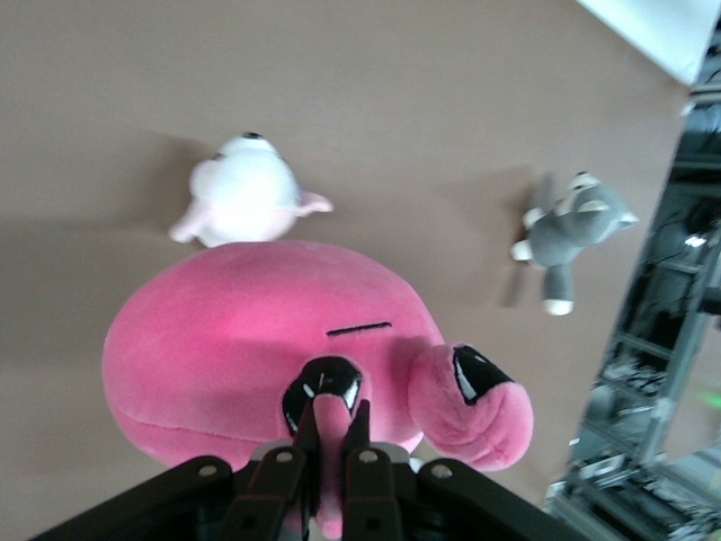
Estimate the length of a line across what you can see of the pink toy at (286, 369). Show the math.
Physical span ~ 17.1 cm
Opposite edges: (129, 299), (504, 467)
Apparent span = sqrt((504 - 129)**2 + (467 - 299)**2) = 411 px
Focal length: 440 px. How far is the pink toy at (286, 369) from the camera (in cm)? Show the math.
Depth = focal length * physical span / apparent span = 440 * 17.1 / 411 = 18.3 cm
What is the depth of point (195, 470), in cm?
10.9
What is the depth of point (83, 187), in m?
0.484
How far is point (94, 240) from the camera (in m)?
0.503
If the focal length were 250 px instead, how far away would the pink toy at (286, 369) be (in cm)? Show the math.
Depth = focal length * physical span / apparent span = 250 * 17.1 / 411 = 10.4 cm
